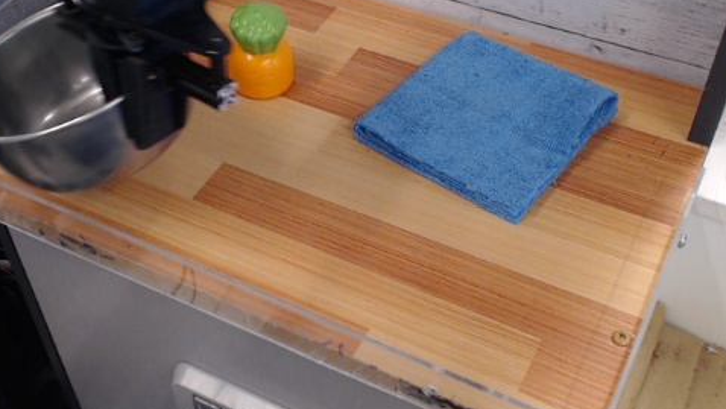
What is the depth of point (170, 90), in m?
0.388
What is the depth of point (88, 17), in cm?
40.4
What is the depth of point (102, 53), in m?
0.388
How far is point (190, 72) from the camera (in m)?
0.371
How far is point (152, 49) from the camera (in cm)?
37.6
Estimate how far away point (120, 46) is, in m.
0.390
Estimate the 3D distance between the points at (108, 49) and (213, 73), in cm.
5.3
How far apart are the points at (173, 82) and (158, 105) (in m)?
0.013
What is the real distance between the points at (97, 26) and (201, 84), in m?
0.059
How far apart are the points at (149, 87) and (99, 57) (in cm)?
3.0
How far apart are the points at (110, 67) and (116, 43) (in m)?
0.011
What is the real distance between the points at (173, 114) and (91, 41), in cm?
4.8
